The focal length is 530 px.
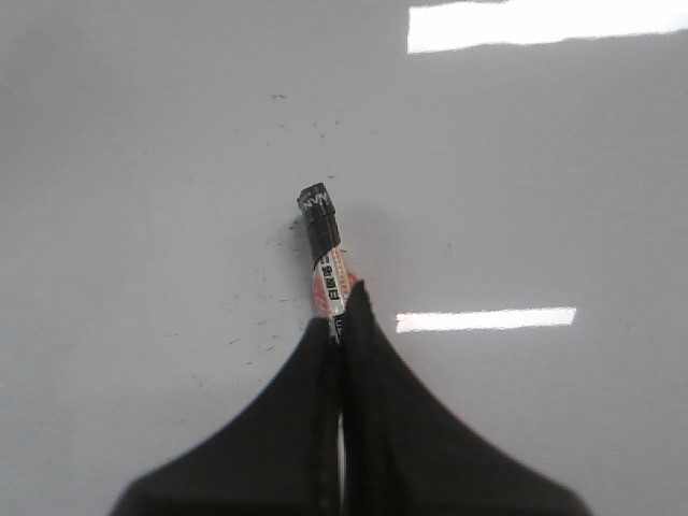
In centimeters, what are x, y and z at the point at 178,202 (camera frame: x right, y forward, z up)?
(-11.1, 35.4, 2.1)

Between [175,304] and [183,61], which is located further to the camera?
[183,61]

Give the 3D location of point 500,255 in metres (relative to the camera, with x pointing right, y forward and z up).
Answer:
(0.099, 0.337, -0.014)

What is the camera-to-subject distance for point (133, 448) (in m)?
0.320

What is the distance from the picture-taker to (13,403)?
12.97 inches

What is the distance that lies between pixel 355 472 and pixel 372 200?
269 millimetres

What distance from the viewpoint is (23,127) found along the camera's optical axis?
37.2 centimetres

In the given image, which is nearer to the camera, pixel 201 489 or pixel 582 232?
pixel 201 489

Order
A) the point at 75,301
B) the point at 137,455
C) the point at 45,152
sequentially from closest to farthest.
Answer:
the point at 137,455 < the point at 75,301 < the point at 45,152

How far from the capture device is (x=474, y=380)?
1.054ft

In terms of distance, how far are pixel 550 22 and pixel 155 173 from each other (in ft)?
0.958

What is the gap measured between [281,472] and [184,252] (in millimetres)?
302

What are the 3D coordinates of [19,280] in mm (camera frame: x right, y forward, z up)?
(-213, 348, -30)

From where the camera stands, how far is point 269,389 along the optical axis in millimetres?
90

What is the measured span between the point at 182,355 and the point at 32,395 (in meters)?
0.095

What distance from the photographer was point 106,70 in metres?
0.379

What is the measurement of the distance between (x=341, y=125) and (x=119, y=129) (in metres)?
0.154

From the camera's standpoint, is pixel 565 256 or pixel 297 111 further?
pixel 297 111

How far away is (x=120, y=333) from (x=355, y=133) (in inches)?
7.88

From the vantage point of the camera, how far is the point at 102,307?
1.118 feet

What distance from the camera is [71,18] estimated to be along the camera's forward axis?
0.389 m

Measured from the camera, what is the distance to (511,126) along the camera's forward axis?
355mm

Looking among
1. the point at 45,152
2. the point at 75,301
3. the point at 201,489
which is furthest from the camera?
the point at 45,152
